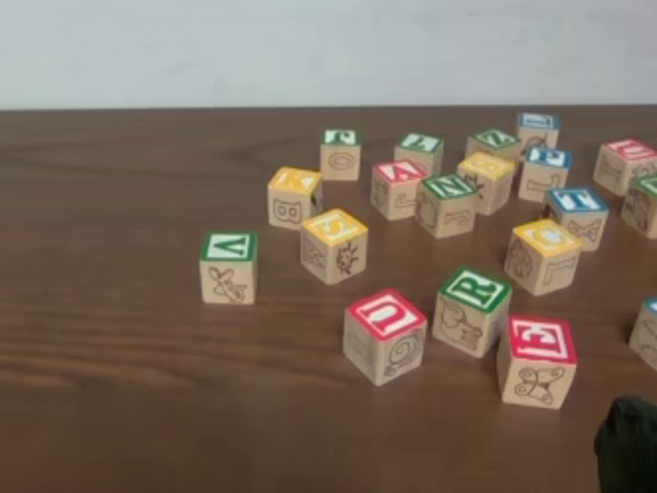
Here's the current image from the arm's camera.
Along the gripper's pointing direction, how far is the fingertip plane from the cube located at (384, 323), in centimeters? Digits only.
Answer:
18.5
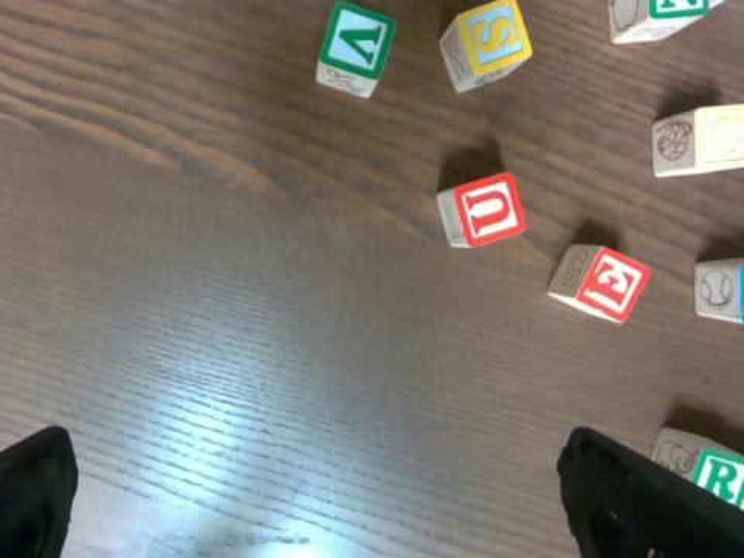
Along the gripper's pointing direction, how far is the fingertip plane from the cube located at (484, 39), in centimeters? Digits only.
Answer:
19.0
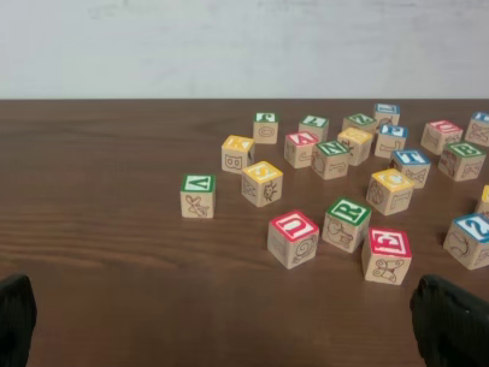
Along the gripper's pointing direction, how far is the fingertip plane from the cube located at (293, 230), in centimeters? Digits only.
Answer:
18.5
